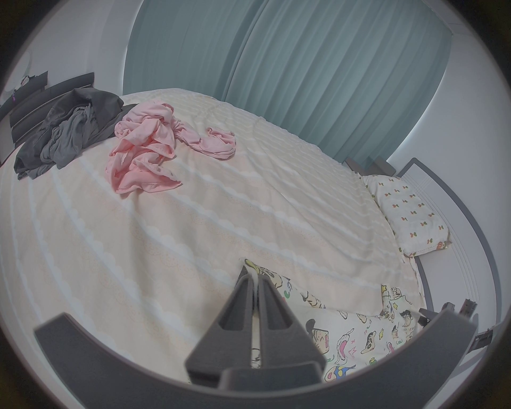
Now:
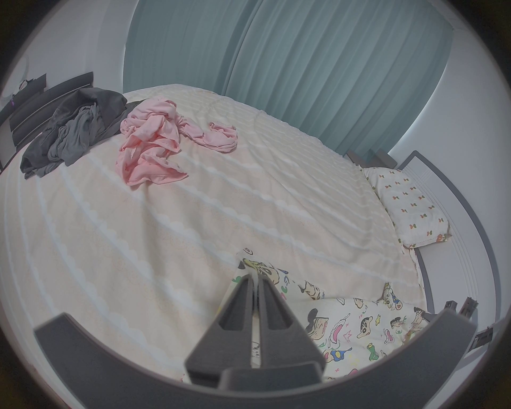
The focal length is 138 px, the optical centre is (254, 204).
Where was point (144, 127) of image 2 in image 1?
[137, 131]
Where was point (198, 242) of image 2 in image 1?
[190, 259]
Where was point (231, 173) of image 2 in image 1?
[229, 182]
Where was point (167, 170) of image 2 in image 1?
[159, 177]
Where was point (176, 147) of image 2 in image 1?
[171, 153]
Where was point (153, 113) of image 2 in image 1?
[148, 117]
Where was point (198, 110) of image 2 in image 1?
[196, 115]
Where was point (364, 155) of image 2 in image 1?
[362, 162]
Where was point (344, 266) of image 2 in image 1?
[346, 281]
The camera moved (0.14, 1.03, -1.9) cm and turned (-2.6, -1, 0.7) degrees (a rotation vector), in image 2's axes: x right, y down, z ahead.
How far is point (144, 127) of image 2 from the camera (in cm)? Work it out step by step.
In image 1: (137, 131)
Lens distortion: too large to triangulate
Depth by eye ≈ 21.2 cm
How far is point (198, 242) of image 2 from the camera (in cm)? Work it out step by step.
In image 1: (190, 259)
Lens distortion: too large to triangulate
Depth by eye ≈ 18.2 cm
